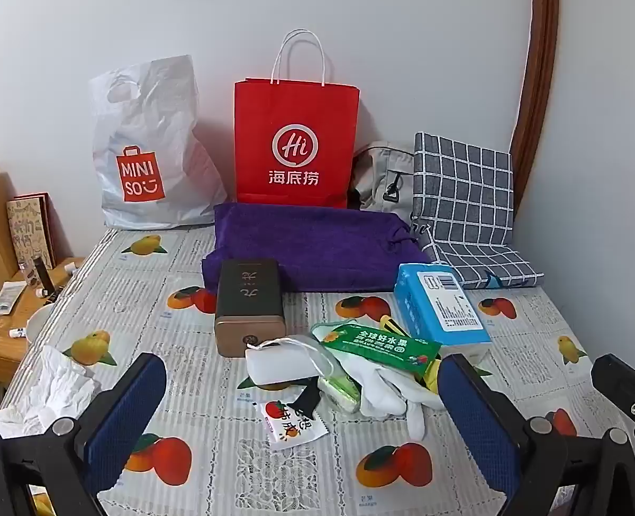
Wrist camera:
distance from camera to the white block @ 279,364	323 mm
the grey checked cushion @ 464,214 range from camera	620 mm
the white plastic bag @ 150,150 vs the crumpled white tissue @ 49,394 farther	The white plastic bag
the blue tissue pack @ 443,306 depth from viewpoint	403 mm
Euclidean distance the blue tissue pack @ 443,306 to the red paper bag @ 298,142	384 mm
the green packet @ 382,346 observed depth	333 mm
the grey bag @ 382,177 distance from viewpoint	652 mm
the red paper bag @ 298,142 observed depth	576 mm
